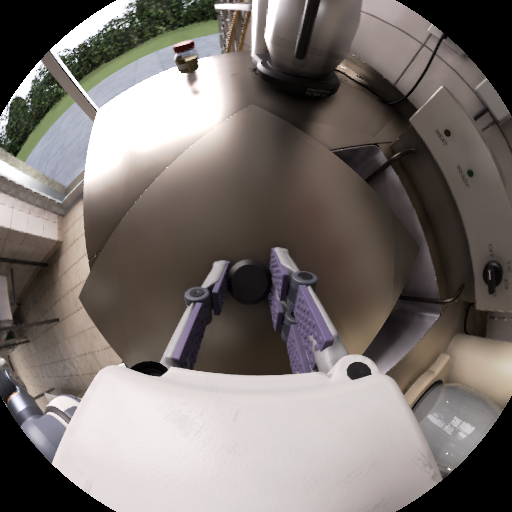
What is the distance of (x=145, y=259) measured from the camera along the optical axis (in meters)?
0.154

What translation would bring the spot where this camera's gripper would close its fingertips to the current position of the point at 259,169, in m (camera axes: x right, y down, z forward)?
(0.008, -0.110, 0.039)

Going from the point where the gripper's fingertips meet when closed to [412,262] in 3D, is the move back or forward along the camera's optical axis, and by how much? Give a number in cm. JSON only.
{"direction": "forward", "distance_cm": 3.6}

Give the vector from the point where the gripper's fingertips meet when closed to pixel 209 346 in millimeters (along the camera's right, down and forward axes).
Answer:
(-39, 66, 19)

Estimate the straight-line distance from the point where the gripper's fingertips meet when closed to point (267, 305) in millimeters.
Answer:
39

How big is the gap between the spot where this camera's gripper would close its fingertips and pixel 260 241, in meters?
0.046

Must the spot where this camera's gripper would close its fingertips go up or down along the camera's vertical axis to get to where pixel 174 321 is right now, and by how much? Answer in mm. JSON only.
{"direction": "down", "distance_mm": 44}

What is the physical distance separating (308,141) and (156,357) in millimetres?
300

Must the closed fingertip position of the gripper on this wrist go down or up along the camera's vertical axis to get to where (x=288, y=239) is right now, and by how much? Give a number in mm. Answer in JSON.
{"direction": "up", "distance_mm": 35}

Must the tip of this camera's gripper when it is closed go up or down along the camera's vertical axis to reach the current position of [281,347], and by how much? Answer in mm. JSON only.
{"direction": "down", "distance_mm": 67}

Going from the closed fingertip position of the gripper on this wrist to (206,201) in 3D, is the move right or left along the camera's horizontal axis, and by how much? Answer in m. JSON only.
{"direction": "left", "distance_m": 0.044}

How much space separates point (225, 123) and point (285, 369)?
0.288 metres

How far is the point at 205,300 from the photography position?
90 millimetres

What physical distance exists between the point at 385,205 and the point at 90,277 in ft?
1.240

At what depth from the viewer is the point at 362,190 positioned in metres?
0.171

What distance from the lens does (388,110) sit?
0.208 m

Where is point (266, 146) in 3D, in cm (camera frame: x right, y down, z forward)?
(1.2, -12.4, 17.2)

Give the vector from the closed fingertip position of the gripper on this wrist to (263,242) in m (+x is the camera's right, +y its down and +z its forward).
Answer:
(0.012, -0.032, 0.031)

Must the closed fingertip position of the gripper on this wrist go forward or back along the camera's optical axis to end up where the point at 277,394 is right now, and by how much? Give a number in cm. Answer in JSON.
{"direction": "back", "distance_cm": 9.9}

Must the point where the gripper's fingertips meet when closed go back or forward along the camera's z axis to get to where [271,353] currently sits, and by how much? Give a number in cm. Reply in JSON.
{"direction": "forward", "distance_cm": 2.0}
